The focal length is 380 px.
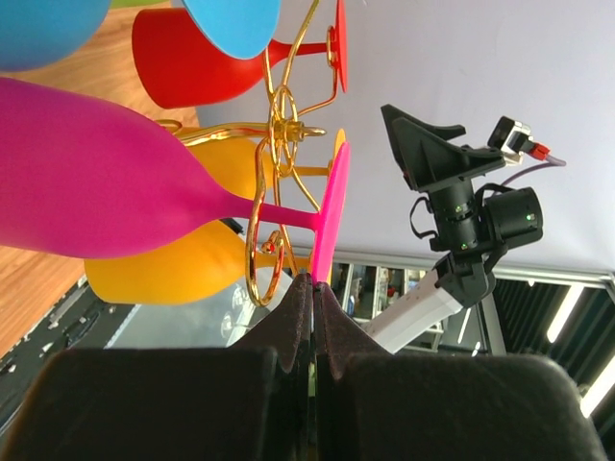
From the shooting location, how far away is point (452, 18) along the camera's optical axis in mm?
618

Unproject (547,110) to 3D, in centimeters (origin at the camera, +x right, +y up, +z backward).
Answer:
(42.3, 22.3, -67.1)

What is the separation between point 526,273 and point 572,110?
0.377 m

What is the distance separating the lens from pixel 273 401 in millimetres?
43

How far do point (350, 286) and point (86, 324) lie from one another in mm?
4268

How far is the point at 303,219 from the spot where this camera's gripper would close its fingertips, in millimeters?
25

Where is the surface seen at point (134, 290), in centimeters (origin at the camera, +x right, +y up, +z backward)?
(-13.1, -4.1, -27.2)

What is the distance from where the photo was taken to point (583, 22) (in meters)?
0.585

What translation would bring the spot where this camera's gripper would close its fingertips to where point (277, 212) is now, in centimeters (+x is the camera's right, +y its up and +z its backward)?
(-1.4, 2.7, -0.2)

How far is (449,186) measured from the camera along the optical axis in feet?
1.469

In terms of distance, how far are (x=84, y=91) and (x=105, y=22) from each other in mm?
106

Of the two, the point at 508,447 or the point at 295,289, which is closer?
the point at 508,447

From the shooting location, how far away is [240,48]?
13.6cm

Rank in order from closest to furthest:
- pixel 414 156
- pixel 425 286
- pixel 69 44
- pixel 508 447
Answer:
pixel 508 447
pixel 69 44
pixel 414 156
pixel 425 286

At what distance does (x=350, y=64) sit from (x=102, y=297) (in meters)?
0.596

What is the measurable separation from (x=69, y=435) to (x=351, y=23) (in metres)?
0.739

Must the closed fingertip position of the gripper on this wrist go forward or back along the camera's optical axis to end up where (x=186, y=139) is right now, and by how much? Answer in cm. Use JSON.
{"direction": "forward", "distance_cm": 8.5}

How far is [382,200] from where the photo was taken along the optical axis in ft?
2.802

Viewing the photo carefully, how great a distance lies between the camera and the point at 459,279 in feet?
1.675

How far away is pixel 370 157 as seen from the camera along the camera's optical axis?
31.37 inches

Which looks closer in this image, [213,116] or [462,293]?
[462,293]

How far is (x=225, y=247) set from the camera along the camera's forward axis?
27.5 cm

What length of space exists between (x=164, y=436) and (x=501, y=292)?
194.61 inches

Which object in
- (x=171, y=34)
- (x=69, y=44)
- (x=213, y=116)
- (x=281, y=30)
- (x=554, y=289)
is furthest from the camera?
(x=554, y=289)

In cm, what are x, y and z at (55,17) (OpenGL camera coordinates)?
(-10.8, 9.0, -15.5)

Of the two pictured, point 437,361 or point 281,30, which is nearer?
point 437,361

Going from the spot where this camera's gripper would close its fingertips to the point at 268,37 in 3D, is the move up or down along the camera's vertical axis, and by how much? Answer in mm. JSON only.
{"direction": "up", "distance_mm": 100}
